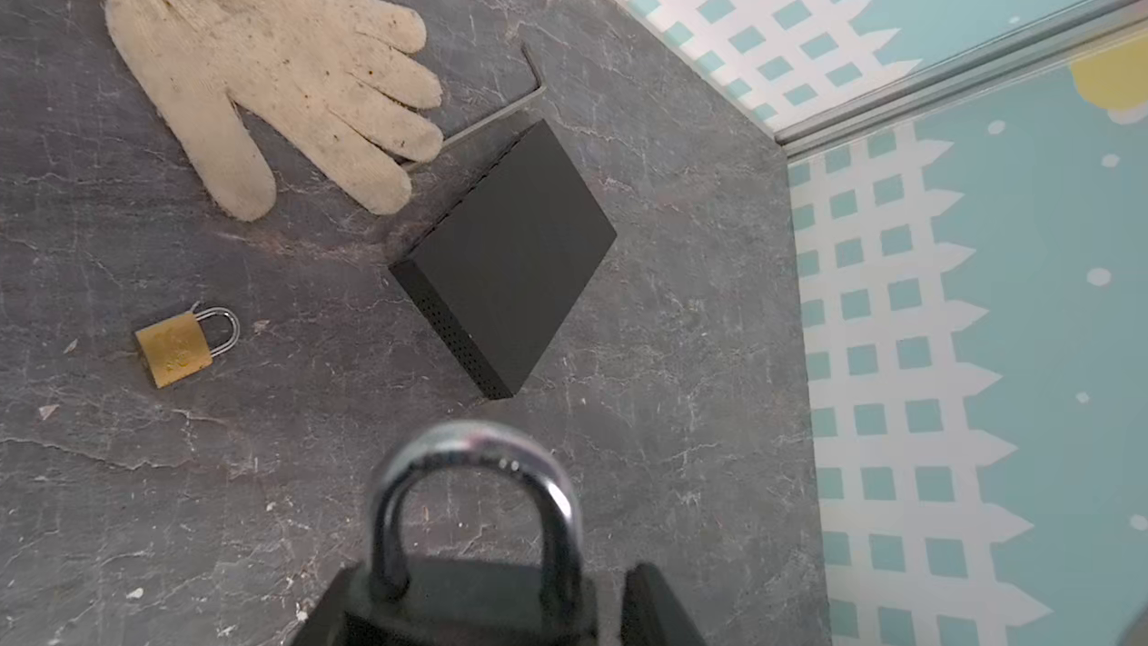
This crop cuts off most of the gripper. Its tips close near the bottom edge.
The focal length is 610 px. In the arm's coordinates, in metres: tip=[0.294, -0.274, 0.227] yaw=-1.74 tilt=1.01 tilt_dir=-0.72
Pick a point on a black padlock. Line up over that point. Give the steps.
Black padlock: pixel (473, 640)
Where the gripper would land: (488, 608)
Error right in the image ≈ -0.017 m
Error up in the image ≈ 0.001 m
Image right, in the arm's axes = (cos(yaw), sin(yaw)) = (cos(-1.74), sin(-1.74)) = (-0.168, -0.986)
Image up, in the arm's axes = (-sin(yaw), cos(yaw)) = (0.986, -0.168)
Move = error right · image right + error up · image up = -0.017 · (-0.168, -0.986) + 0.001 · (0.986, -0.168) = (0.004, 0.017) m
Target = tip + move = (0.294, -0.274) + (0.004, 0.017) = (0.298, -0.257) m
Length of the move = √(0.004² + 0.017²) = 0.017 m
Lined up already (within 0.02 m)? 0.017 < 0.02, so yes
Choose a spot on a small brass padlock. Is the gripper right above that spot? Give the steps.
Small brass padlock: pixel (176, 348)
Where the gripper would land: (488, 608)
Error right in the image ≈ -0.003 m
Error up in the image ≈ 0.071 m
Image right, in the arm's axes = (cos(yaw), sin(yaw)) = (cos(-1.74), sin(-1.74)) = (-0.168, -0.986)
Image up, in the arm's axes = (-sin(yaw), cos(yaw)) = (0.986, -0.168)
Move = error right · image right + error up · image up = -0.003 · (-0.168, -0.986) + 0.071 · (0.986, -0.168) = (0.071, -0.009) m
Target = tip + move = (0.294, -0.274) + (0.071, -0.009) = (0.365, -0.283) m
Length of the move = √(0.071² + (-0.009)²) = 0.072 m
Lined up (within 0.02 m)? 0.072 ≥ 0.02, so no
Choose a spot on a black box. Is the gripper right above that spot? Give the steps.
Black box: pixel (497, 272)
Where the gripper would land: (488, 608)
Error right in the image ≈ 0.164 m
Error up in the image ≈ 0.133 m
Image right, in the arm's axes = (cos(yaw), sin(yaw)) = (cos(-1.74), sin(-1.74)) = (-0.168, -0.986)
Image up, in the arm's axes = (-sin(yaw), cos(yaw)) = (0.986, -0.168)
Move = error right · image right + error up · image up = 0.164 · (-0.168, -0.986) + 0.133 · (0.986, -0.168) = (0.104, -0.184) m
Target = tip + move = (0.294, -0.274) + (0.104, -0.184) = (0.398, -0.458) m
Length of the move = √(0.104² + (-0.184)²) = 0.211 m
Lined up (within 0.02 m)? 0.211 ≥ 0.02, so no
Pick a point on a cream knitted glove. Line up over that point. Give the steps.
Cream knitted glove: pixel (231, 30)
Where the gripper would land: (488, 608)
Error right in the image ≈ -0.002 m
Error up in the image ≈ 0.225 m
Image right, in the arm's axes = (cos(yaw), sin(yaw)) = (cos(-1.74), sin(-1.74)) = (-0.168, -0.986)
Image up, in the arm's axes = (-sin(yaw), cos(yaw)) = (0.986, -0.168)
Move = error right · image right + error up · image up = -0.002 · (-0.168, -0.986) + 0.225 · (0.986, -0.168) = (0.222, -0.036) m
Target = tip + move = (0.294, -0.274) + (0.222, -0.036) = (0.516, -0.310) m
Length of the move = √(0.222² + (-0.036)²) = 0.225 m
Lined up already (within 0.02 m)? 0.225 ≥ 0.02, so no
